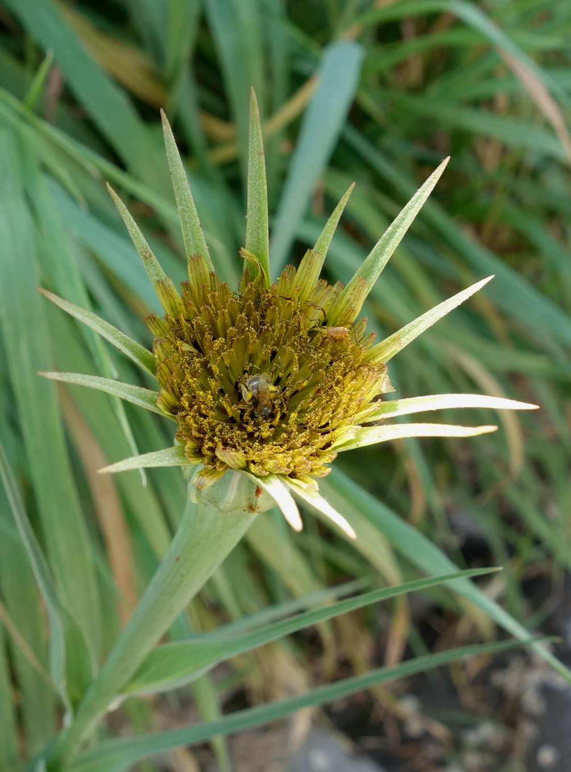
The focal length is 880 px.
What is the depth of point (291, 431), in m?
0.13
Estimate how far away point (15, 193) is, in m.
0.19
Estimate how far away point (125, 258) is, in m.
0.21
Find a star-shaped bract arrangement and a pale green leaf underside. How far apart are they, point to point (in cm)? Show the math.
Star-shaped bract arrangement: pixel (269, 357), depth ~ 13.9 cm
Pale green leaf underside: pixel (222, 648), depth ~ 15.5 cm
Gap across the image ~ 5.1 cm
Depth gap = 15.5 - 13.9 = 1.6 cm
Total distance = sqrt(gap across the image**2 + depth gap**2) = sqrt(5.1**2 + 1.6**2) = 5.3 cm
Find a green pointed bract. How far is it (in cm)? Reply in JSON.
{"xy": [256, 194], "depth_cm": 13.2}
